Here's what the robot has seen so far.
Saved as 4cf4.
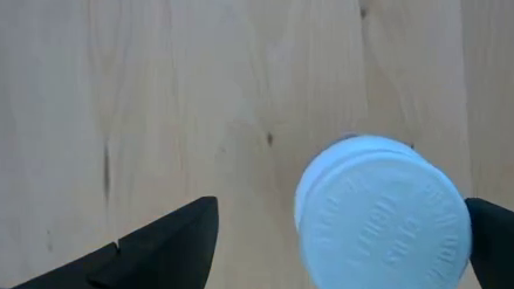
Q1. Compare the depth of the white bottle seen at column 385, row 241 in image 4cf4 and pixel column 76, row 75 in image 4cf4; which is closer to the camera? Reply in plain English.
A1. In the depth comparison of the white bottle seen at column 385, row 241 in image 4cf4 and pixel column 76, row 75 in image 4cf4, the closer one is the white bottle seen at column 385, row 241 in image 4cf4.

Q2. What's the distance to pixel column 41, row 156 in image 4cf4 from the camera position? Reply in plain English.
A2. The distance from the camera to pixel column 41, row 156 in image 4cf4 is 21.5 cm.

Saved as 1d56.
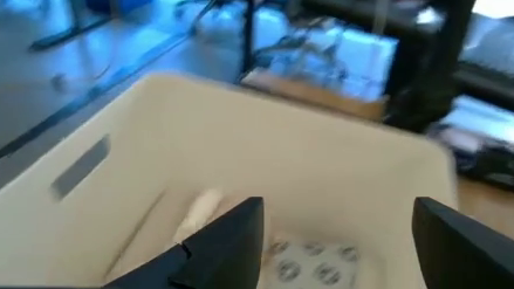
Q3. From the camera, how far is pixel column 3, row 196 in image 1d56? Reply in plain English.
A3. Pixel column 3, row 196 in image 1d56 has a depth from the camera of 32.2 cm.

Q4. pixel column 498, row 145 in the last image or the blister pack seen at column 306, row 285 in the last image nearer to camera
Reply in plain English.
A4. Comparing how far pixel column 498, row 145 in the last image and the blister pack seen at column 306, row 285 in the last image are from the camera, the nearer is the blister pack seen at column 306, row 285 in the last image.

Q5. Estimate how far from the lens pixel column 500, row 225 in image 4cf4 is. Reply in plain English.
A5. Pixel column 500, row 225 in image 4cf4 is at a depth of 8.0 cm.

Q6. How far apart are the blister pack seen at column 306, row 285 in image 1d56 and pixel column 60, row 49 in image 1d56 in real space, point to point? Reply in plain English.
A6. The Euclidean distance from the blister pack seen at column 306, row 285 in image 1d56 to pixel column 60, row 49 in image 1d56 measures 271.5 cm.

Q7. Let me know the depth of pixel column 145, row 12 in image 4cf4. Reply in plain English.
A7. The camera sees pixel column 145, row 12 in image 4cf4 at a depth of 20.1 cm.

